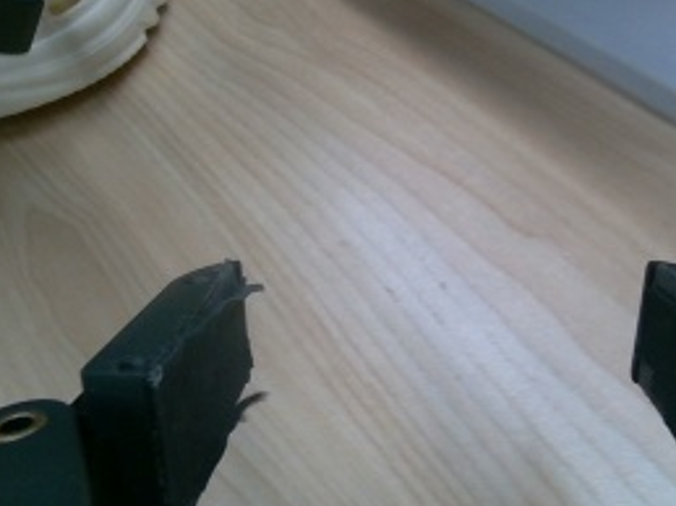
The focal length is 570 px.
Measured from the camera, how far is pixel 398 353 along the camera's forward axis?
17.6cm

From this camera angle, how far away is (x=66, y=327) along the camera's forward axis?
208 millimetres

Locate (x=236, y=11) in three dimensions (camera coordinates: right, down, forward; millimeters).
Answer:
(-47, -113, 274)

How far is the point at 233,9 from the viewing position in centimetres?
27.5

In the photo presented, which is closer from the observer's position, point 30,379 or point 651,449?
point 651,449

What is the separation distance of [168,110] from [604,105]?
177 mm

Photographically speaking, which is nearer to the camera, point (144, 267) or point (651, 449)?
point (651, 449)

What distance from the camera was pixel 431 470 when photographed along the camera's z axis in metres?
0.157

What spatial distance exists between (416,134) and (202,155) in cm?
8.6

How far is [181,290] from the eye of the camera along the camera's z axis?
0.090 meters

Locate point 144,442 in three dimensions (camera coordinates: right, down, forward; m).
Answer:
(-0.022, 0.022, 0.068)

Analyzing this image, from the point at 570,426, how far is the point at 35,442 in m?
0.136

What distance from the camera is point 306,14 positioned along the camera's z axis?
26.3 cm

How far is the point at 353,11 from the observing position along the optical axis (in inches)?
10.14

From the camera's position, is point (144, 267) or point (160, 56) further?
point (160, 56)

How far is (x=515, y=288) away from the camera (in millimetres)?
177

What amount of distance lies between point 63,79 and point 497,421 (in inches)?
8.68
